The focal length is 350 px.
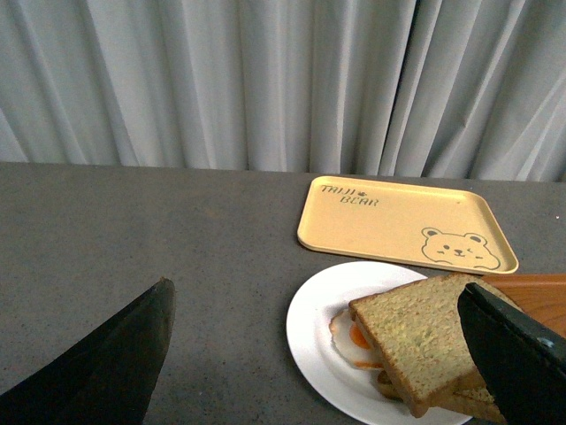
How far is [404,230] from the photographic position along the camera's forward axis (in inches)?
21.88

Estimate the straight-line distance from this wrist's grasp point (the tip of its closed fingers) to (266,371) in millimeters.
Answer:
278

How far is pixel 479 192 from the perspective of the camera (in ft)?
2.193

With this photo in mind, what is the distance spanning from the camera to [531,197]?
0.656 m

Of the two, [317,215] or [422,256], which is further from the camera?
[317,215]

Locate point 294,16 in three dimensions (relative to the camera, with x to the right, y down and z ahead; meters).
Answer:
(0.019, -0.336, 0.586)

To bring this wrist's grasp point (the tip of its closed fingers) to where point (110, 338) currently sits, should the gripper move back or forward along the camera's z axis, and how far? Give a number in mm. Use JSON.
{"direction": "back", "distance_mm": 28}

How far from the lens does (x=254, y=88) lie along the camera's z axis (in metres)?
0.641

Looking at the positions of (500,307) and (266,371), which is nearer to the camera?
(500,307)

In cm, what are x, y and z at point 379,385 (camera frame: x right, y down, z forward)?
(8.9, 15.4, 32.3)

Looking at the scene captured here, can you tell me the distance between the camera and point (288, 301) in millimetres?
427

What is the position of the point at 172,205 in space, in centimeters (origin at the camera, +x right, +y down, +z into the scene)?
(-19.6, -2.1, 62.6)

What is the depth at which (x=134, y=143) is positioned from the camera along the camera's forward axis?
2.313ft

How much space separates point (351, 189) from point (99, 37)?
505 mm

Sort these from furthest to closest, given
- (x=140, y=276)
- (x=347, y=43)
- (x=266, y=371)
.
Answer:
(x=347, y=43) → (x=140, y=276) → (x=266, y=371)

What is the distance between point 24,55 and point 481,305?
0.822 m

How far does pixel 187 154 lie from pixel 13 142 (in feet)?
1.236

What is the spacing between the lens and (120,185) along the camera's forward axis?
2.289 feet

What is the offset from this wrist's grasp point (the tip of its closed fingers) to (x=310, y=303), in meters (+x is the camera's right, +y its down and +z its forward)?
(0.022, 0.073, 0.289)

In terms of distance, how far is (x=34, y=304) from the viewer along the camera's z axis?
1.387 ft

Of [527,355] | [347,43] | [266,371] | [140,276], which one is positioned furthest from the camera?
[347,43]

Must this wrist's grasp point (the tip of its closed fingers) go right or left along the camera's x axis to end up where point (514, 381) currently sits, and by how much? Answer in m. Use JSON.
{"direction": "right", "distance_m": 0.043}

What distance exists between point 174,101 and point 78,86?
0.187m

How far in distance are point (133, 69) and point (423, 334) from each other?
63.6 centimetres

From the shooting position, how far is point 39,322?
39.9 centimetres

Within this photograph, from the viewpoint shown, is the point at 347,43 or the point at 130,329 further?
the point at 347,43

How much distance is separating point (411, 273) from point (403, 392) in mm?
176
